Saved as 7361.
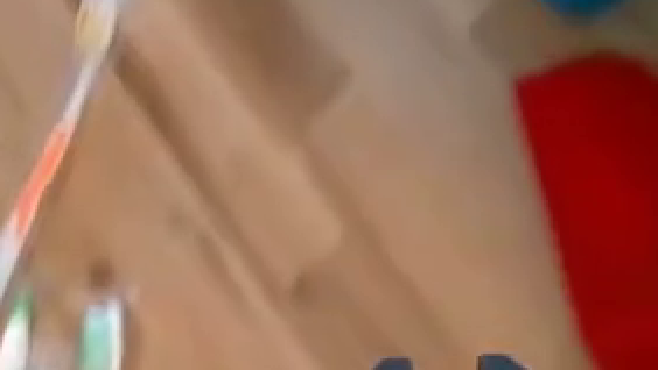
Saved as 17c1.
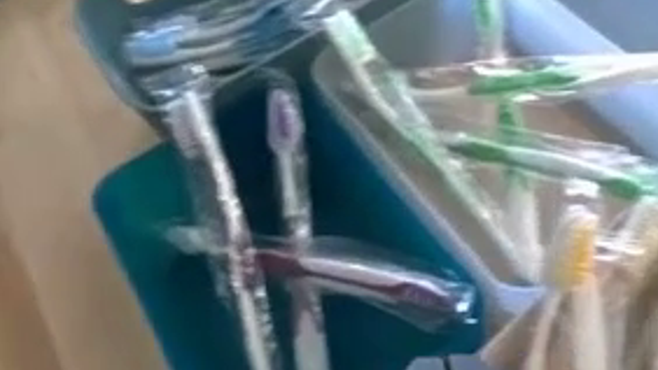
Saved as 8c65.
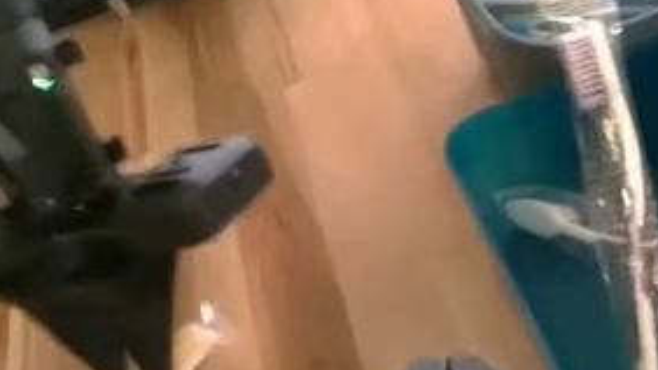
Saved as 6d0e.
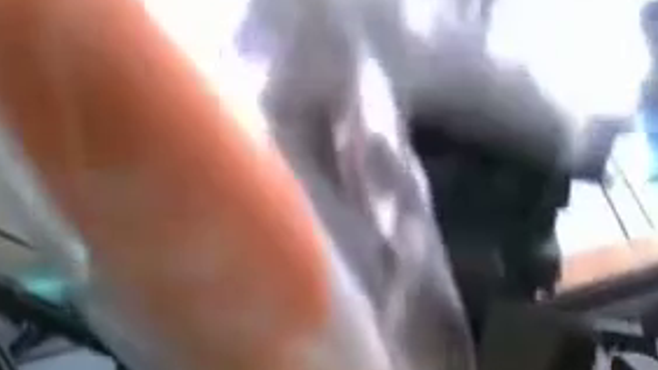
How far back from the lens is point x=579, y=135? I'd say 20.2 cm.
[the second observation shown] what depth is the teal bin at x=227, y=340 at About 38.3 cm from the camera.
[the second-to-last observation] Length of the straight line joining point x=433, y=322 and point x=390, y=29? I get 21.2 cm.
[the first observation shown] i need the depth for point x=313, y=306 Roughly 30.2 cm from the viewpoint.
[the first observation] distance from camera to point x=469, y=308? Looks like 27.4 cm.
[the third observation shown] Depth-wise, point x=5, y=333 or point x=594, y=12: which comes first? Point x=594, y=12 is closer.
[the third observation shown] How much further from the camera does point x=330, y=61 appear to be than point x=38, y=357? Around 8.3 cm, I think.
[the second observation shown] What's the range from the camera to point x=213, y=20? Roughly 48.7 cm.
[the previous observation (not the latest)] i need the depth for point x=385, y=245 Roughly 35.5 cm from the viewpoint.
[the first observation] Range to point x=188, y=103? I'd say 34.8 cm.
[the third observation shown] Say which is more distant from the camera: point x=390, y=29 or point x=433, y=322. Point x=390, y=29.
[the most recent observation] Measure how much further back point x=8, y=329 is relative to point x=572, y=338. Around 47.8 cm, I think.
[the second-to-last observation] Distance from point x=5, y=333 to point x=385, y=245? Around 20.5 cm.
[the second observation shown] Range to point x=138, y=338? I'd say 40.6 cm.
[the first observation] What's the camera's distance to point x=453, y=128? It's 29.1 cm away.
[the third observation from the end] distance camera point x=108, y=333 The depth is 41.2 cm.
